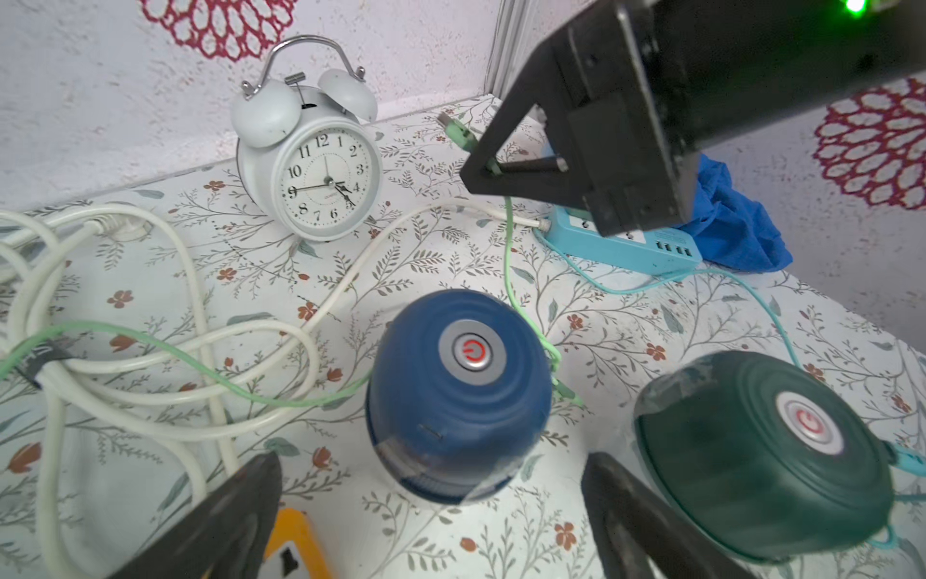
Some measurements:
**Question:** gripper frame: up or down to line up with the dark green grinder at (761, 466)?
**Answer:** down

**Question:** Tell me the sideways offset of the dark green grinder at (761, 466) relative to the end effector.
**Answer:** right: 13.3 cm

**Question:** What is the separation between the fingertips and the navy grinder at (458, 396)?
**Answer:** 3.2 cm

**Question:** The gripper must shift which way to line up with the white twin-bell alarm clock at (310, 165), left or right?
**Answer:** left

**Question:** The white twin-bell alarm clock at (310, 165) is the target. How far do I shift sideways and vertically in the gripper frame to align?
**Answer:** left: 9.6 cm and up: 5.4 cm

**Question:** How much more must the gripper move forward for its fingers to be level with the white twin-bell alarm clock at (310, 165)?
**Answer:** 19.1 cm

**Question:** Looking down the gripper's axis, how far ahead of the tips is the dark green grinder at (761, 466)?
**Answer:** 2.6 cm

